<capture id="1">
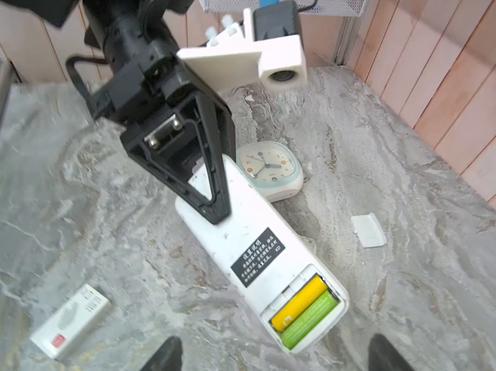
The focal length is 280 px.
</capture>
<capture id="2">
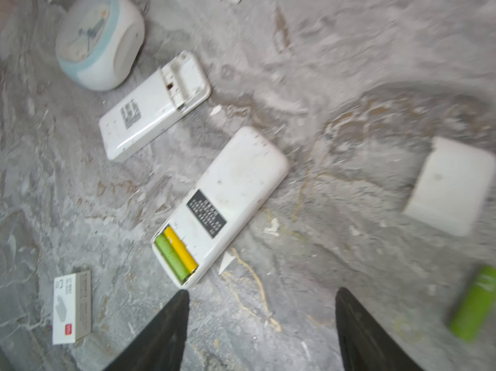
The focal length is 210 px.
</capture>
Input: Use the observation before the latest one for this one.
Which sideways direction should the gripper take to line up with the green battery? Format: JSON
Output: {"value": "right"}
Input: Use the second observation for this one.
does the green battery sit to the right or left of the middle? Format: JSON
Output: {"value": "right"}
